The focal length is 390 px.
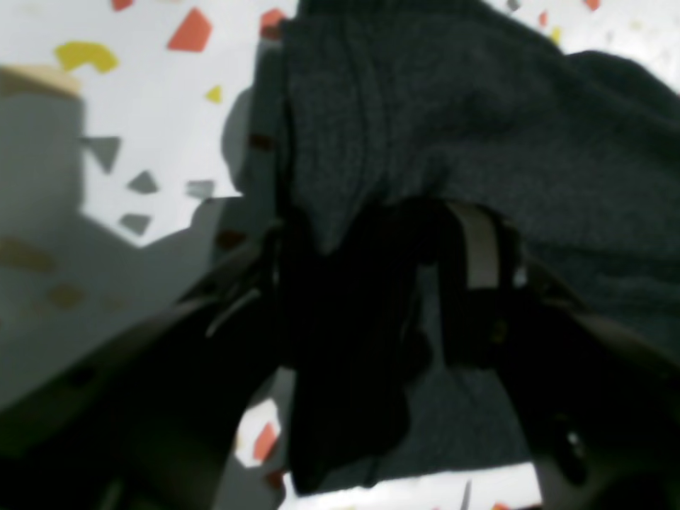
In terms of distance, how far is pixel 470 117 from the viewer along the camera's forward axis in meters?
0.130

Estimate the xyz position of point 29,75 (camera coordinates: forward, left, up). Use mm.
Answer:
(107, 78, 45)

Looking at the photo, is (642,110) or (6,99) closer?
(6,99)

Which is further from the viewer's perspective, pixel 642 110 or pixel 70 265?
pixel 642 110

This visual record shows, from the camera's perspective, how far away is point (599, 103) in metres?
0.146

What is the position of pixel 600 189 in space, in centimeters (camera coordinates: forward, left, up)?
(14.9, -10.9, 2.8)

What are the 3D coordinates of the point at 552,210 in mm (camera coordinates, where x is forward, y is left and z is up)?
(140, -82, 18)

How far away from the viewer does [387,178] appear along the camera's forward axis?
0.119m

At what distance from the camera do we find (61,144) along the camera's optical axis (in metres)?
0.109

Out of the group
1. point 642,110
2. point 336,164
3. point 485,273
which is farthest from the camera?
point 642,110

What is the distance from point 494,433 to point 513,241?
0.283 ft

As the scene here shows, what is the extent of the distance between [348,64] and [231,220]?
58 mm

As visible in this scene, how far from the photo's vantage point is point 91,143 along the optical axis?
111 mm

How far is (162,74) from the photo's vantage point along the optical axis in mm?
115

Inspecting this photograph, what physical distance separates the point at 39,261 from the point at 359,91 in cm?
9.6

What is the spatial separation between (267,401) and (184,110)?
0.087 meters

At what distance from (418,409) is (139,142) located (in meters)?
0.115

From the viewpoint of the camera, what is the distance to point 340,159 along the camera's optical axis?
0.112 m

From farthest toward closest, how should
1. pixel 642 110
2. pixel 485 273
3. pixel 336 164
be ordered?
1. pixel 642 110
2. pixel 336 164
3. pixel 485 273

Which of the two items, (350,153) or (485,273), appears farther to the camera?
(350,153)

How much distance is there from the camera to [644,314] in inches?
6.20

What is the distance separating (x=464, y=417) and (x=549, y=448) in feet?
0.204

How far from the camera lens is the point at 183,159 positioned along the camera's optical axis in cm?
11.6
